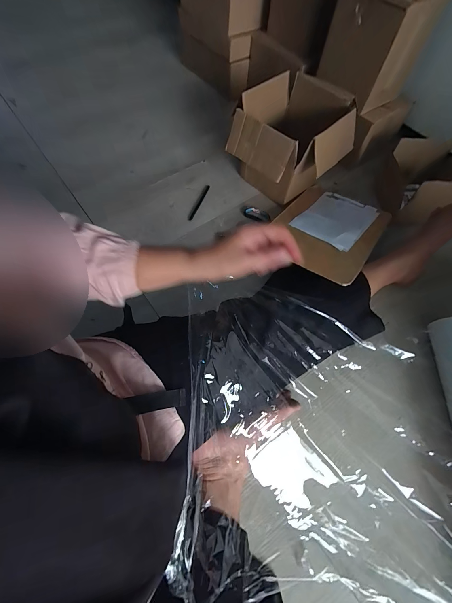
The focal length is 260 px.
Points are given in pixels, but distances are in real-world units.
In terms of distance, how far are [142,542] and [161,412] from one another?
0.553 feet

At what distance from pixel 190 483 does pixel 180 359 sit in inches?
6.34

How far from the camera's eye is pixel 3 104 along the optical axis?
0.942 metres

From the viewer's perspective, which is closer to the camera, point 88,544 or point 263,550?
point 88,544

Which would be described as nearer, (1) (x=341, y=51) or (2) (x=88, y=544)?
(2) (x=88, y=544)

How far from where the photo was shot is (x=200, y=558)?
0.335 m

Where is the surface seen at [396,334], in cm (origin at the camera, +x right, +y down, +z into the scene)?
(36.3, 7.1, 55.9)

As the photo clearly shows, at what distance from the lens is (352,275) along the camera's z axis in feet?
1.798

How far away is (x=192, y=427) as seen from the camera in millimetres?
373

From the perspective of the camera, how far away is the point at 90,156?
84.0 cm

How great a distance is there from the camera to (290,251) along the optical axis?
314 millimetres

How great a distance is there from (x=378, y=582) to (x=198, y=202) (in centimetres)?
83.7

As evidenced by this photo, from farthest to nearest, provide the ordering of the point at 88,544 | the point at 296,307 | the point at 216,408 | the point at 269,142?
the point at 269,142, the point at 296,307, the point at 216,408, the point at 88,544

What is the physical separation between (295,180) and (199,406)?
59.9cm

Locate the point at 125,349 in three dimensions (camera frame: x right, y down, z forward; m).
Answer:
(-0.147, 0.070, 0.385)

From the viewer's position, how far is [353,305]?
1.791 feet

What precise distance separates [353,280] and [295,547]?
47.7cm

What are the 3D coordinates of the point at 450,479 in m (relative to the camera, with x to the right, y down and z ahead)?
(0.374, 0.296, 0.436)

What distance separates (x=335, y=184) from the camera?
2.693ft

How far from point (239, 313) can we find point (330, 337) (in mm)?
188

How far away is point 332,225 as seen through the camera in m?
0.650

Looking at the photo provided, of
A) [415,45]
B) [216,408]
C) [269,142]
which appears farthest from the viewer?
[415,45]
